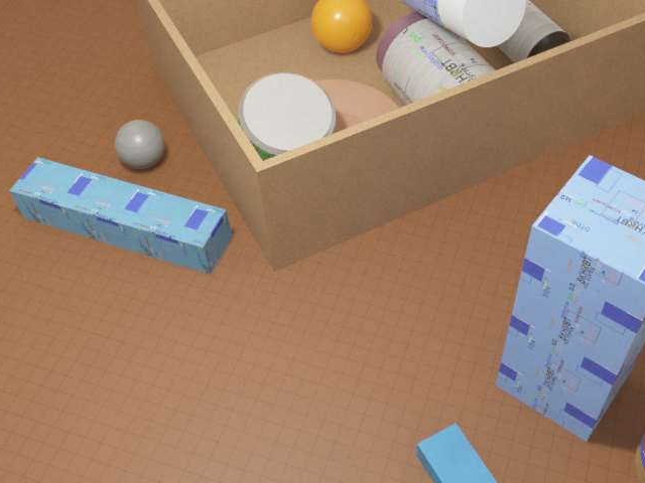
- camera proximity the box seen at (593, 292) vs point (254, 158): box seen at (593, 292)
- camera proximity the can seen at (284, 113) vs point (634, 271): point (634, 271)
- camera proximity the ball seen at (139, 144) vs point (367, 132): point (367, 132)
- camera proximity point (231, 188) vs point (343, 134): point (343, 134)
